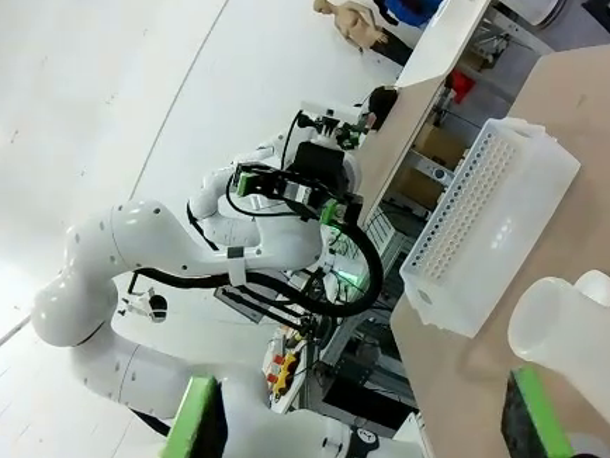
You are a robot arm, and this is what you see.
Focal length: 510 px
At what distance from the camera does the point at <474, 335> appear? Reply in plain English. It's roughly 0.626m from the lens.
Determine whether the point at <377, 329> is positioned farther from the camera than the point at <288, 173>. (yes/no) Yes
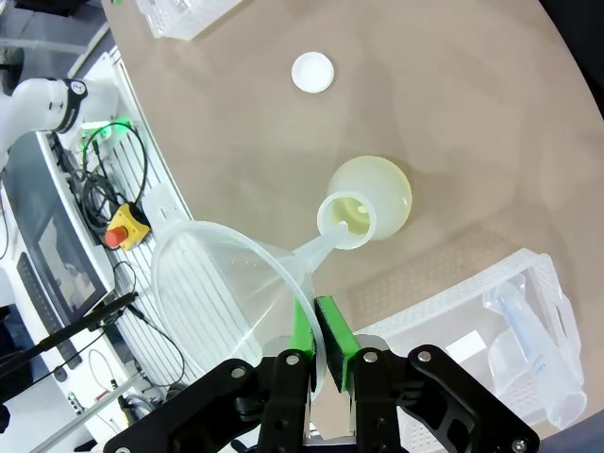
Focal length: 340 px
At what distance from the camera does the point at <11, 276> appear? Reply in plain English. It's roughly 0.935m from the lens.
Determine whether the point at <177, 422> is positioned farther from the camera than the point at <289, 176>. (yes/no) No
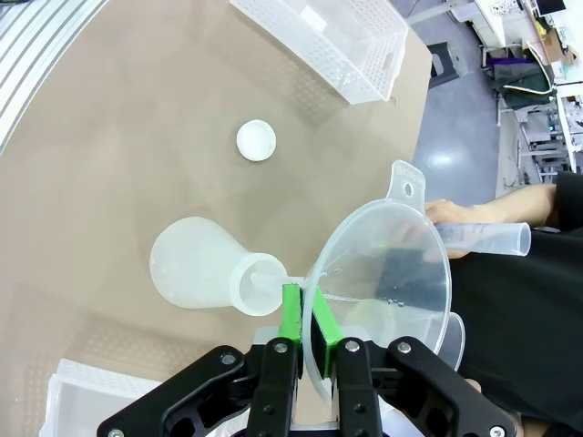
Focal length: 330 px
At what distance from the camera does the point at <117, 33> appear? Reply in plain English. It's roughly 0.311m from the lens.
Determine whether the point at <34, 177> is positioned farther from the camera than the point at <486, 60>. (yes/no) No
